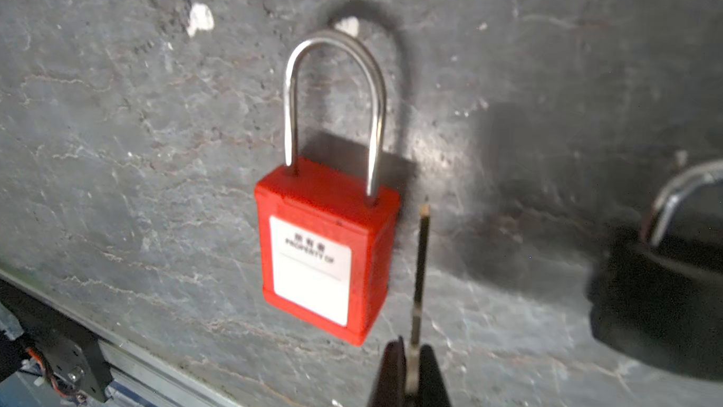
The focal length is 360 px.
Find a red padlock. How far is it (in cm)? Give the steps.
Position in the image: (328, 246)
Endpoints: (308, 322), (353, 37)
Span in the image = √((353 - 308)² + (322 - 37)²) = 289 px
True span ≈ 8.3 cm
Depth = focal length · true span / span in the image = 360 · 8.3 / 289 = 10.3 cm
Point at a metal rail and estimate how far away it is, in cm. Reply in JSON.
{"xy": [171, 384], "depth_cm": 23.8}
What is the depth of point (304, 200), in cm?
9.7
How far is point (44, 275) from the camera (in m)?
0.246
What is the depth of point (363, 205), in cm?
9.9
